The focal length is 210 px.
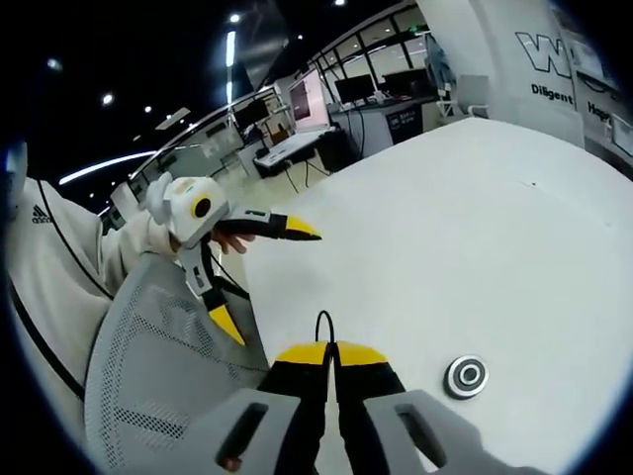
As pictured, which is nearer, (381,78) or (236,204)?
(236,204)

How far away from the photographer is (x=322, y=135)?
0.615 meters

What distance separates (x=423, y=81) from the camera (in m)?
1.757

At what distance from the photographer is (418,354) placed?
17.5 centimetres

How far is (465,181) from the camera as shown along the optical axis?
1.172ft

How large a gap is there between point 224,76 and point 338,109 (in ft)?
9.784

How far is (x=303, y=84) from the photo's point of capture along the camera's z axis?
24.86 inches

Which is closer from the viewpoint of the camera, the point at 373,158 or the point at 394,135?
the point at 373,158

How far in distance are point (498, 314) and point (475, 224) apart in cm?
15.8

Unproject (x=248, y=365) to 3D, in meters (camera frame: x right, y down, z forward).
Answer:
(-0.107, 0.168, 0.237)

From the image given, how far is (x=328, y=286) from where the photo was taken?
0.955ft

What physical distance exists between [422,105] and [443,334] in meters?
2.426

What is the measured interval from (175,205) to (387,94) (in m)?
2.883

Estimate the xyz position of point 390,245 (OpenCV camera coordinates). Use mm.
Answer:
(96, 5, 307)

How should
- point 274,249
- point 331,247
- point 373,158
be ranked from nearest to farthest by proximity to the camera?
point 331,247
point 274,249
point 373,158

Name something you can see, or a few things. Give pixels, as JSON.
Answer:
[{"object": "ring", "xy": [323, 325]}]

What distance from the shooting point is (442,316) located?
0.639ft

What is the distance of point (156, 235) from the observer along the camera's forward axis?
0.673 feet
